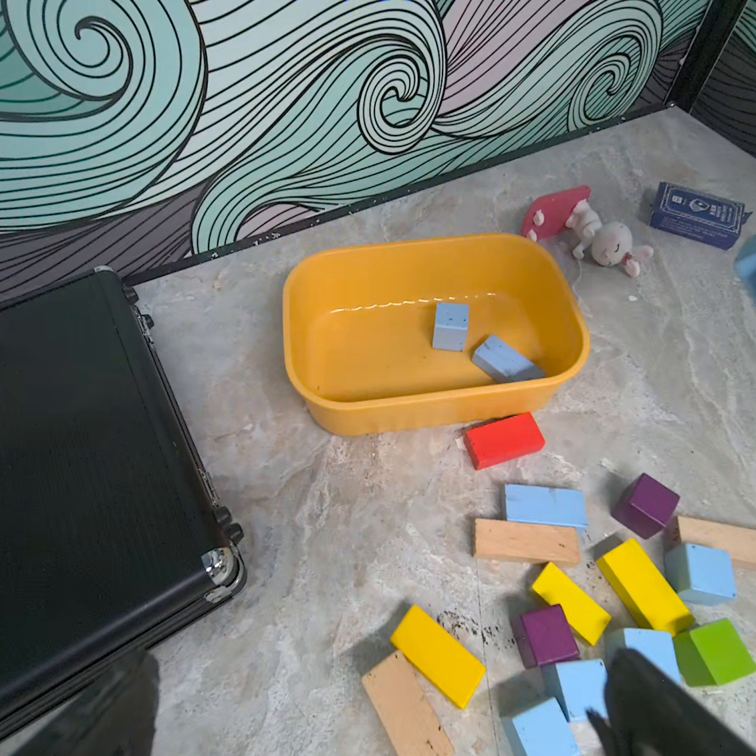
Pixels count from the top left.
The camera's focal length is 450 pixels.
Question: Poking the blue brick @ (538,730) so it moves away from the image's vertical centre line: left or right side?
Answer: left

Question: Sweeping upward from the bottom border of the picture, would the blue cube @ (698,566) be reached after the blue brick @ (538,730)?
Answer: yes

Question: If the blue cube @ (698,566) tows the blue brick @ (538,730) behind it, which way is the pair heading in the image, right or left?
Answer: right

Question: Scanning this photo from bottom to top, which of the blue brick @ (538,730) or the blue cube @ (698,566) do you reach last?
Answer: the blue cube

